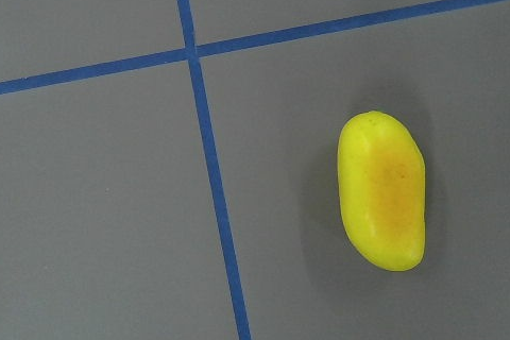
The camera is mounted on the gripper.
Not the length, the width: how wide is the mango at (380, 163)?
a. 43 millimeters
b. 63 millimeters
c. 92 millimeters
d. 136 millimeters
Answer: b
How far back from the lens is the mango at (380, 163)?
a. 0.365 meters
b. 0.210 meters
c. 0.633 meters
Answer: a
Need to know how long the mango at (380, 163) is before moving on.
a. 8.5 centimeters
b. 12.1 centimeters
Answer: b
